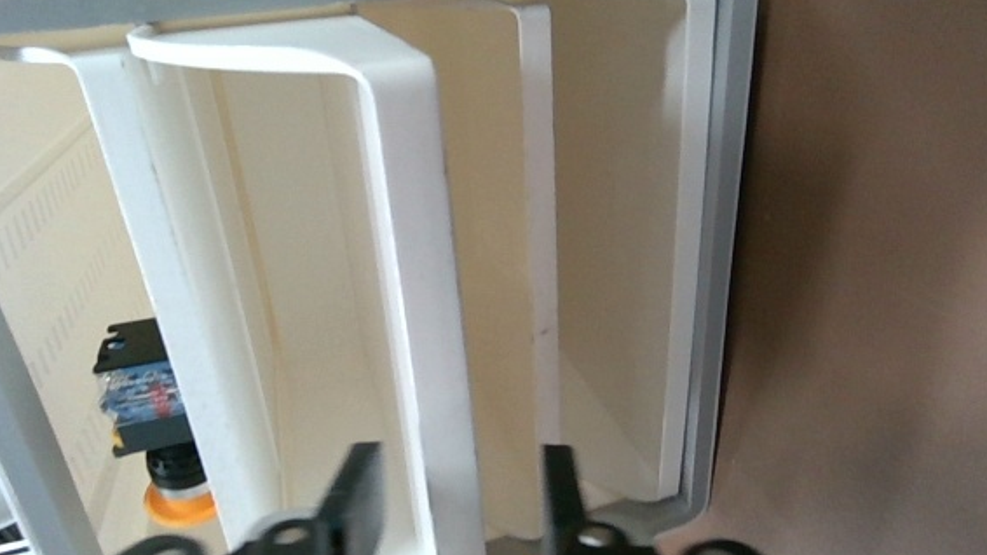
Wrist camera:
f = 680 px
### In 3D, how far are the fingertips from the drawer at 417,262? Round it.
The drawer at 417,262 is 7 centimeters away.

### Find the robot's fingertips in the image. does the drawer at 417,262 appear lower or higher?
The drawer at 417,262 is higher in the image.

